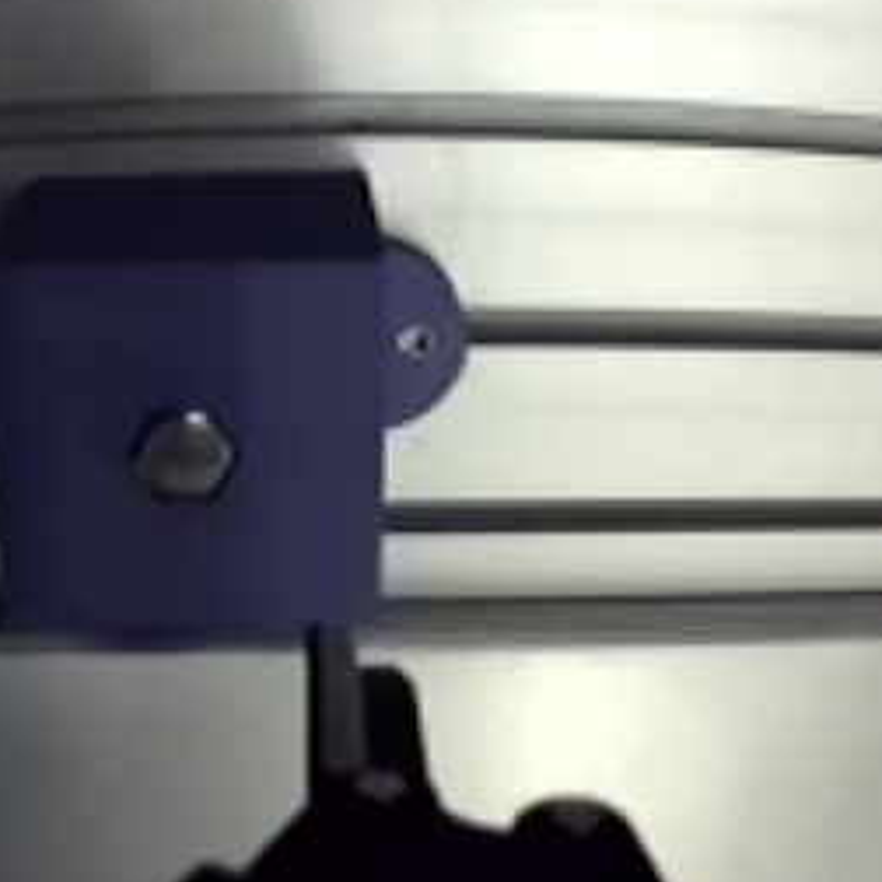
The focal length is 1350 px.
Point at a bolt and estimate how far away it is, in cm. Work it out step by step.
Pixel: (183, 460)
Edge pixels: (153, 424), (217, 488)
Apparent size = √((217 − 153)² + (488 − 424)²) = 91 px
Actual size ≈ 1.7 cm
Distance from the camera = focal length × actual size ÷ apparent size = 1350 × 1.7 ÷ 91 = 25.2 cm
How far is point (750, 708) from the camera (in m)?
0.347
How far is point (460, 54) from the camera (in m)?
0.277
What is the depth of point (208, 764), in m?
0.354
